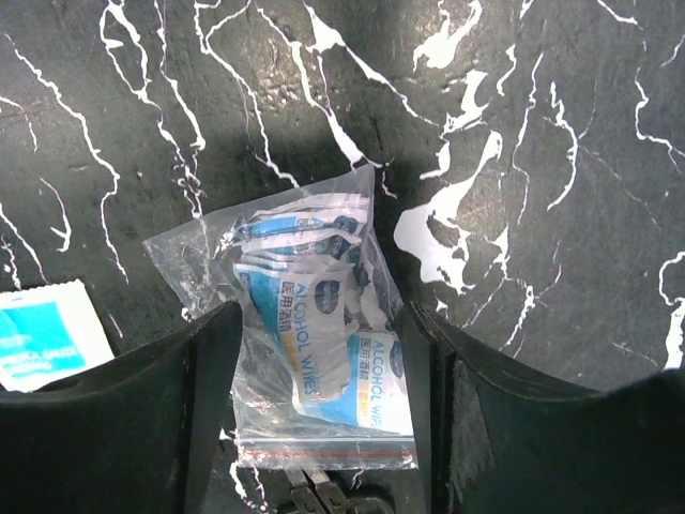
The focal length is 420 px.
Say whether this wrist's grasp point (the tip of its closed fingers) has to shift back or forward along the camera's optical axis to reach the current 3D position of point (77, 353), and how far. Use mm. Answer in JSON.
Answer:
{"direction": "forward", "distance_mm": 23}

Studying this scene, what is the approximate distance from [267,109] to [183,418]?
3.61 inches

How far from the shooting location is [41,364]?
17.5 cm

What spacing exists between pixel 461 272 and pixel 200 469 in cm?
10.5

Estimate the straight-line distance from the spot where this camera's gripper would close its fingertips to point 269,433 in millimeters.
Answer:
58

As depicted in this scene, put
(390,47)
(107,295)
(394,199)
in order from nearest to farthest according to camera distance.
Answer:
(390,47)
(394,199)
(107,295)

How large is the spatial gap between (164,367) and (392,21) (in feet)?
0.358

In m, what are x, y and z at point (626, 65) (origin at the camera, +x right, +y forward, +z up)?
(0.084, 0.123, 0.058)

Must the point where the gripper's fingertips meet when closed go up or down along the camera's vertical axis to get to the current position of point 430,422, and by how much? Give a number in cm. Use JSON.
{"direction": "down", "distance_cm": 2.5}

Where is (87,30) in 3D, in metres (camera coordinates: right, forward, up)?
(-0.076, 0.123, 0.068)

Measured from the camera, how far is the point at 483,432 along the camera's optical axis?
0.233 feet

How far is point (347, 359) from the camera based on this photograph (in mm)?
141

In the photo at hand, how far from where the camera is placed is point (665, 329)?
163 mm

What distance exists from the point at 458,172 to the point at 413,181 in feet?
0.049

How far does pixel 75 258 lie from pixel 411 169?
12.8 cm

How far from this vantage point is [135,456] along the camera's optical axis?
0.229ft

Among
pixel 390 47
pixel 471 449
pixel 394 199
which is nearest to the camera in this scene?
pixel 471 449

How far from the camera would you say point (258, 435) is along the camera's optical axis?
0.548ft

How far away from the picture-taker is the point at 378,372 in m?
0.143

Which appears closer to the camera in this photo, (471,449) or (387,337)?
(471,449)

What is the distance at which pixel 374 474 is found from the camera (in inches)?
8.08

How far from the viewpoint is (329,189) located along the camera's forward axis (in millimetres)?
137

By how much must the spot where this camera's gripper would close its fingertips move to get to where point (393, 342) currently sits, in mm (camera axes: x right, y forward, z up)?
(25, -6, -11)

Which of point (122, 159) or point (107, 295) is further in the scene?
point (107, 295)

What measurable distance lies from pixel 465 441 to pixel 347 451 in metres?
0.095

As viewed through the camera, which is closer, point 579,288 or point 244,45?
point 244,45

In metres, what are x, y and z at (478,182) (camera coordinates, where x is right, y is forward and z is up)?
(0.045, 0.140, 0.026)
